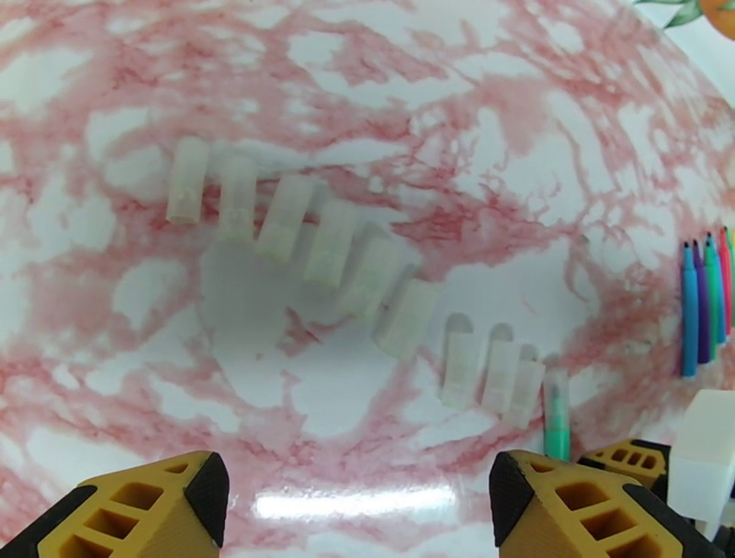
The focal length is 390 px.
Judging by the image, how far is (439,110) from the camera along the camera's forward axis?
19.0cm

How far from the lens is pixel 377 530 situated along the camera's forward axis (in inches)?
6.64

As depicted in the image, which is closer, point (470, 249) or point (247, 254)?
point (247, 254)

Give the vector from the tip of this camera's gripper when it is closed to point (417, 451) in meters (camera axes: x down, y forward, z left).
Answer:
(0.033, 0.086, -0.026)

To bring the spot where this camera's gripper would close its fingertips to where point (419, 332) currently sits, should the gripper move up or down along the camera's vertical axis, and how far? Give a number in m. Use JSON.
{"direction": "up", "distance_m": 0.026}

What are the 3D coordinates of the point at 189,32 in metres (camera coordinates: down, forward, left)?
(-0.135, 0.159, 0.091)

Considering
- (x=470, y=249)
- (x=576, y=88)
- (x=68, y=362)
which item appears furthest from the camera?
(x=576, y=88)

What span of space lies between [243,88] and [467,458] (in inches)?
8.55

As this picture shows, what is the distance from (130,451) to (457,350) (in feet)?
0.539

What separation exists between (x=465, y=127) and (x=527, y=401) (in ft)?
0.504

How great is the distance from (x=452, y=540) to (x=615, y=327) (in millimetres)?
169

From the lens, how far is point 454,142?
7.52 inches

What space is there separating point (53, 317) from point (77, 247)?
0.115 feet

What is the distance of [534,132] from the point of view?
0.207 m

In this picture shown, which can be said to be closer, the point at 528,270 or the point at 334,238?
the point at 334,238

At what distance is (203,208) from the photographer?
0.158 meters

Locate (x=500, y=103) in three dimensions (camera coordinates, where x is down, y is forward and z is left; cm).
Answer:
(-10.7, 20.2, -8.3)

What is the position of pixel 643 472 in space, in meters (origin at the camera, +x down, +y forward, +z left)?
(0.103, 0.146, -0.156)

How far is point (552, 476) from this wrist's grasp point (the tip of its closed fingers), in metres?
0.045

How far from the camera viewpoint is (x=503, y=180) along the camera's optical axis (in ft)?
0.648

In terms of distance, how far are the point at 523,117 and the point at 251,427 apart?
22.5cm

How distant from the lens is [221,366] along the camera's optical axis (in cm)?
15.6

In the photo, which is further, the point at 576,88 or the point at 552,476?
the point at 576,88

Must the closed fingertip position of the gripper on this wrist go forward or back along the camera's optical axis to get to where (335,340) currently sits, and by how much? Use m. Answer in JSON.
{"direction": "forward", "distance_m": 0.079}

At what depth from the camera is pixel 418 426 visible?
0.177 m

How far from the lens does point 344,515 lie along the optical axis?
0.541 feet

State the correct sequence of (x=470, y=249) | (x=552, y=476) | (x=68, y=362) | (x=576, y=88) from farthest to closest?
1. (x=576, y=88)
2. (x=470, y=249)
3. (x=68, y=362)
4. (x=552, y=476)
